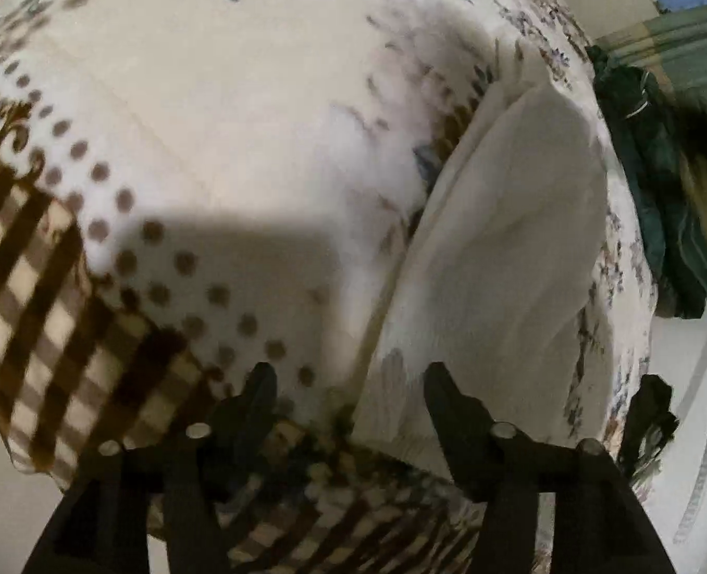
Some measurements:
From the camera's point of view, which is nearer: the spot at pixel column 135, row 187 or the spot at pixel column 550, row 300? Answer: The spot at pixel column 135, row 187.
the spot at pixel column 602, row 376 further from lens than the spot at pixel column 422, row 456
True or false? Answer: True.
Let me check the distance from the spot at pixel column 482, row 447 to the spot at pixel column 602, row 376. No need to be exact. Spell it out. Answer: Four hundred fifty millimetres.
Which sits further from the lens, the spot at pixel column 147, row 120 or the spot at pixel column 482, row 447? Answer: The spot at pixel column 147, row 120.
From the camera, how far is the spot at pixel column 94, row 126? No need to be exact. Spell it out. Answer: Ninety-seven millimetres.
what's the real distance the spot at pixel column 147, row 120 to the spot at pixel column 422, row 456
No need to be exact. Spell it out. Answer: Two hundred thirty-one millimetres.
